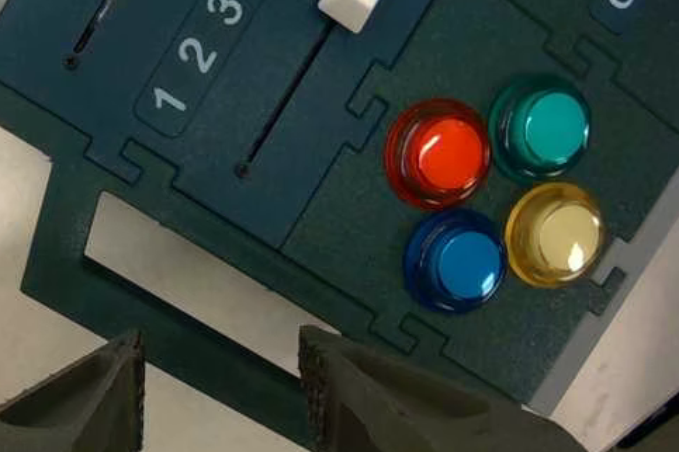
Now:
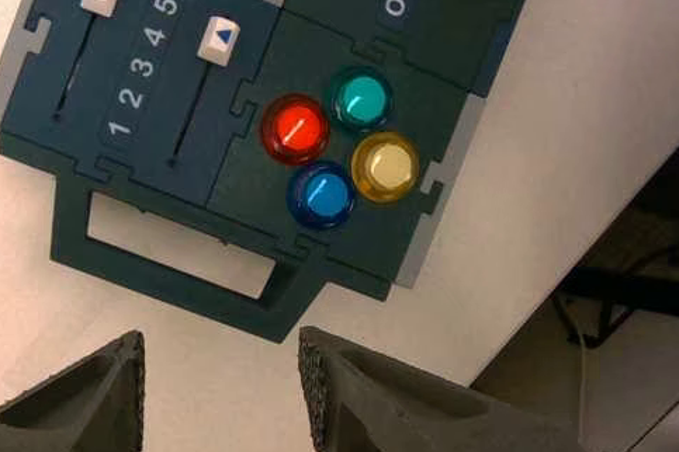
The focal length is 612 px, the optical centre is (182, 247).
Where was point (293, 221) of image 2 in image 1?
[404, 292]
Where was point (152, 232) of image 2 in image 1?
[168, 251]
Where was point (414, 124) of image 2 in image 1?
[607, 177]
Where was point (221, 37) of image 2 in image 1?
out of view
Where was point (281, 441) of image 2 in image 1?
out of view
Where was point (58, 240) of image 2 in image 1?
[38, 262]
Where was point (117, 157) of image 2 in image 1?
[157, 146]
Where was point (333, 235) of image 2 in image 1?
[458, 323]
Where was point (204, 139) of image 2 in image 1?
[299, 143]
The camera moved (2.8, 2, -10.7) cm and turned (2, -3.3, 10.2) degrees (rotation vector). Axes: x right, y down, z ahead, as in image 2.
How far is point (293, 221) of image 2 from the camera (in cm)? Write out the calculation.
In image 1: (404, 292)
Lens distortion: small
Corrected for the turn = (404, 292) rotated by (-2, 3.3, -10.2) degrees = (452, 270)
Disparity in x = 452 - 293 = 159 px
Pixels from centre = 452 - 182 = 270 px
Depth = (focal length · move right - pixels from centre · move ahead) / disparity = (612 · 2.8 - 270 · (-10.7)) / 159 = (1713.6 - (-2889)) / 159 = 4602.6 / 159 = 28.9 cm
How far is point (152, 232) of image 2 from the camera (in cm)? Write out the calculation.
In image 1: (168, 251)
Lens distortion: small
Corrected for the turn = (168, 251) rotated by (-2, 3.3, -10.2) degrees = (206, 272)
Disparity in x = 206 - 152 = 54 px
Pixels from centre = 206 - 182 = 24 px
Depth = (focal length · move right - pixels from centre · move ahead) / disparity = (612 · 2.8 - 24 · (-10.7)) / 54 = (1713.6 - (-256.8)) / 54 = 1970.4 / 54 = 36.5 cm
